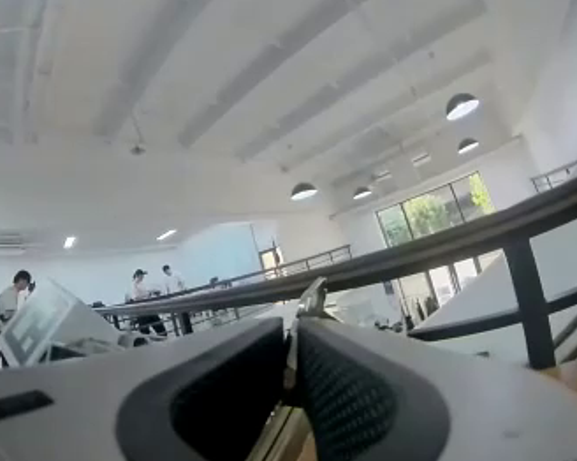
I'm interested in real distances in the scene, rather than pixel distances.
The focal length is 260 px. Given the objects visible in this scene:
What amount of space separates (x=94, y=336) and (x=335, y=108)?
534.0 centimetres

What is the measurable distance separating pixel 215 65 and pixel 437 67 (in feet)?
13.30

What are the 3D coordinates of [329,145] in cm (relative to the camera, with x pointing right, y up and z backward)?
(96.3, 195.6, -586.1)

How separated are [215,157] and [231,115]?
1641 millimetres

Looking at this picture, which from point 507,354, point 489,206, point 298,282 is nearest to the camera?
point 298,282

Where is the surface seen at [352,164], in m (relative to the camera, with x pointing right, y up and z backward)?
(1.598, 1.610, -6.316)

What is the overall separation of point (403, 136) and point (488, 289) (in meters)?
5.20

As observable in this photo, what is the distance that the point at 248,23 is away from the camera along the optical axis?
264.0cm

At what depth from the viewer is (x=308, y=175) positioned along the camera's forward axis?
6700 mm

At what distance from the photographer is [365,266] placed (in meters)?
0.70

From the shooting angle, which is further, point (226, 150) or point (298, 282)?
point (226, 150)

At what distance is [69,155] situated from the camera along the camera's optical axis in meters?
3.67

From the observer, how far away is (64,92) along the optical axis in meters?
2.58

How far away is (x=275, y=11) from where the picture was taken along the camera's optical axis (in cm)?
254.8

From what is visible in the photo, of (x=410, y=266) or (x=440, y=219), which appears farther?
(x=440, y=219)

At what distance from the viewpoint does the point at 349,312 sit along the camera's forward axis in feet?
25.18

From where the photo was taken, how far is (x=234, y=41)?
9.420 ft

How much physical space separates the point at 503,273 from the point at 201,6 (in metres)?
3.59

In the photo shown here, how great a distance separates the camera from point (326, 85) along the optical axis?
168.91 inches

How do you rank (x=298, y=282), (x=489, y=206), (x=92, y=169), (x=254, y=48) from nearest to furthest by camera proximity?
(x=298, y=282) → (x=254, y=48) → (x=92, y=169) → (x=489, y=206)

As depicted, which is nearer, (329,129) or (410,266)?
(410,266)

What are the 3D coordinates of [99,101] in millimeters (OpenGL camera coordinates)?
(-2720, 1755, -3010)

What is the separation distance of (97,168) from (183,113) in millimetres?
2024
